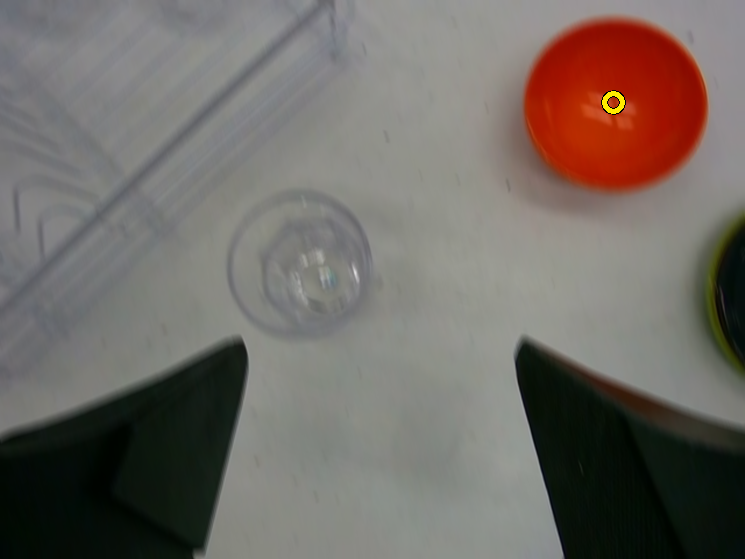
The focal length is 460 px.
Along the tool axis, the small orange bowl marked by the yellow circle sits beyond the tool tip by 22 cm.
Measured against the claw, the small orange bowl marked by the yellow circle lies right.
